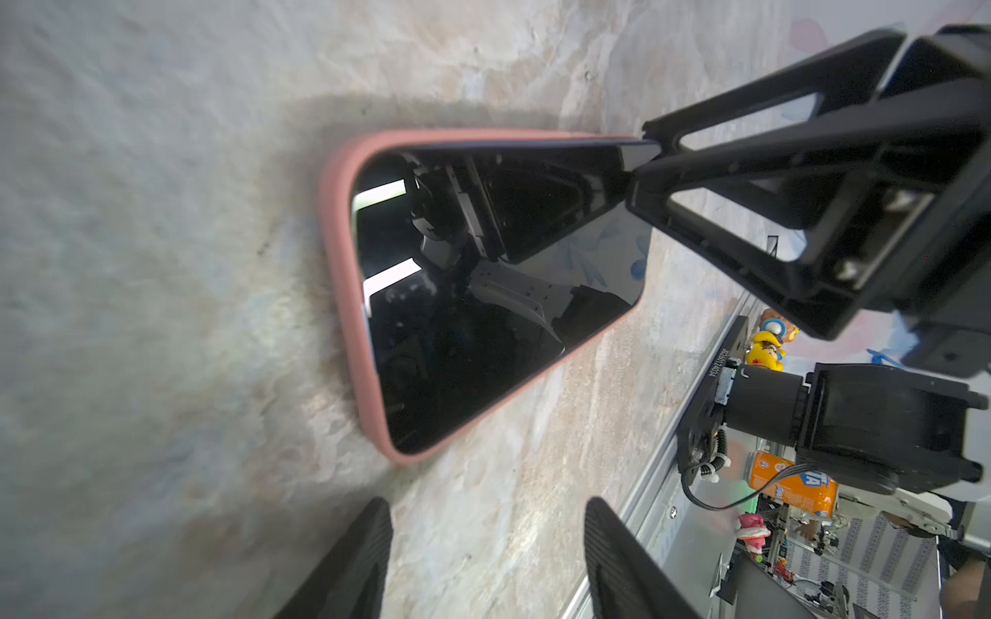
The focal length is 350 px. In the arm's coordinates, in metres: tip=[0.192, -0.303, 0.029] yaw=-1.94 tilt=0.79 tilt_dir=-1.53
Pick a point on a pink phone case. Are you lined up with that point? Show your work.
Pink phone case: at (356, 340)
Going straight down, the gripper lands at: (436, 479)
Gap right in the picture ≈ -0.029 m
Gap up in the picture ≈ 0.049 m
Picture right, in the arm's axes = (cos(yaw), sin(yaw)) = (cos(-1.94), sin(-1.94)) = (-0.361, -0.933)
Picture up, in the arm's axes = (-sin(yaw), cos(yaw)) = (0.933, -0.361)
Move = gap right × picture right + gap up × picture up = -0.029 × (-0.361, -0.933) + 0.049 × (0.933, -0.361) = (0.056, 0.009) m
Target = tip + move = (0.192, -0.303) + (0.056, 0.009) = (0.248, -0.294) m
Length of the move = √(0.056² + 0.009²) = 0.057 m
Lined up (within 0.02 m)? 0.057 ≥ 0.02, so no
